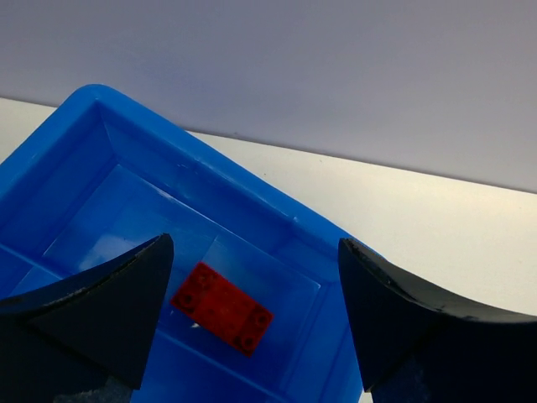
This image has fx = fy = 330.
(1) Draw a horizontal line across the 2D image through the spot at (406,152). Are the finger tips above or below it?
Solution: Below.
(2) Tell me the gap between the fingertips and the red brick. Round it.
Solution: 8 cm.
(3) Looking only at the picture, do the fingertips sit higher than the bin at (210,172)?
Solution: No.
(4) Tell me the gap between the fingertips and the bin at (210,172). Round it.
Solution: 5 cm.
